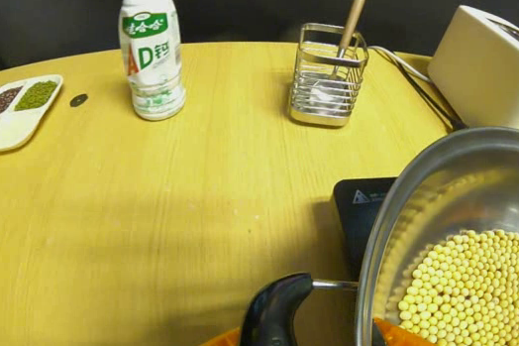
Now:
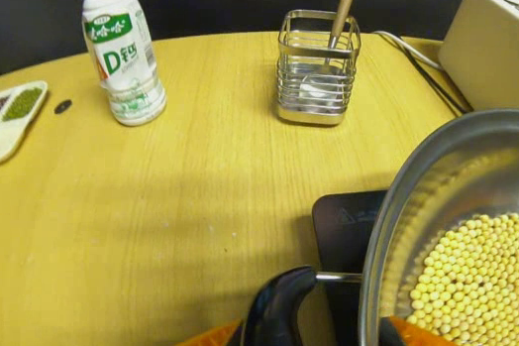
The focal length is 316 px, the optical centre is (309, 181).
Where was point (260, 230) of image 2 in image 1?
[278, 220]
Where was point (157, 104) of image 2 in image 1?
[179, 101]
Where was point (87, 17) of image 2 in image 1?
[127, 12]
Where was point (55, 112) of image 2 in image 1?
[71, 105]
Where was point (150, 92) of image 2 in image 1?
[174, 89]
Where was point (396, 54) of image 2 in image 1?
[390, 67]
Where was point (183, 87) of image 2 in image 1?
[199, 88]
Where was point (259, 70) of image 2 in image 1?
[269, 76]
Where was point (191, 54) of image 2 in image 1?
[204, 58]
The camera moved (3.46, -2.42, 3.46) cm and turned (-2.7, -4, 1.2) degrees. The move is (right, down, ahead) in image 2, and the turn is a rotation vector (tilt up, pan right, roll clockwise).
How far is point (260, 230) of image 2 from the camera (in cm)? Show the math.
In image 1: (278, 220)
Lens distortion: too large to triangulate
Estimated depth ≈ 25.5 cm
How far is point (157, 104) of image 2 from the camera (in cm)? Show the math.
In image 1: (179, 101)
Lens distortion: too large to triangulate
Estimated depth ≈ 32.0 cm
